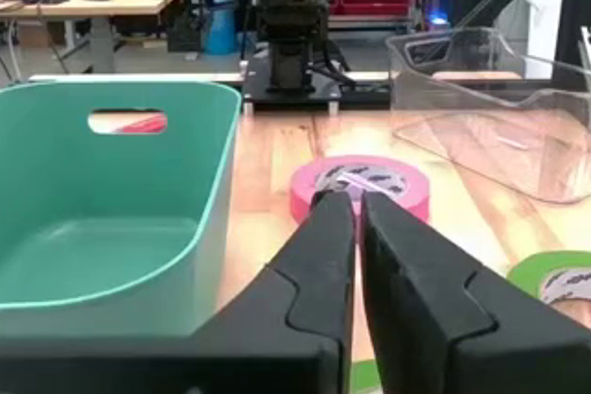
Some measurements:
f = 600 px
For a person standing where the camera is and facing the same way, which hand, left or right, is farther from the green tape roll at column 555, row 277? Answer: left
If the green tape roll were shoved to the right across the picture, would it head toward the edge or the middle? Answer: the edge
